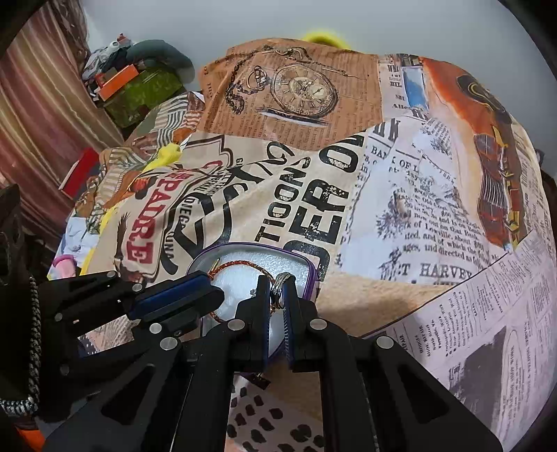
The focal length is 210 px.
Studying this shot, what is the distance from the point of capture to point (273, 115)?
33.5cm

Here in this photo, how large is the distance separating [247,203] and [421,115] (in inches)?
11.05

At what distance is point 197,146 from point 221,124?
6.3cm

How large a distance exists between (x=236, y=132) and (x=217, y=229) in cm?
22.8

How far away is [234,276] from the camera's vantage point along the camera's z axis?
0.164 m

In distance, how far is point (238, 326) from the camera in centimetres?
7.7

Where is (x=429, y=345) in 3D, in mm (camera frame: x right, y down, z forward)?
(96, 71, 90)

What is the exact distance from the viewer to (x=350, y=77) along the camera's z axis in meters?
0.357

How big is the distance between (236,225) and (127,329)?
0.166 meters

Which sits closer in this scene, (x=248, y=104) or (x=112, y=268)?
(x=112, y=268)

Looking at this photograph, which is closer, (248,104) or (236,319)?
(236,319)

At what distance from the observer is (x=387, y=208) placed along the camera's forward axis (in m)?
0.176

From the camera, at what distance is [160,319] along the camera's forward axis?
10.0cm

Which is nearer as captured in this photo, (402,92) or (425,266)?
(425,266)

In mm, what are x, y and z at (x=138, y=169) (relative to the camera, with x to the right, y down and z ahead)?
(-467, -213, 630)

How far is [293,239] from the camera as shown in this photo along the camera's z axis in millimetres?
184

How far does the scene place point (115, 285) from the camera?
0.362 ft
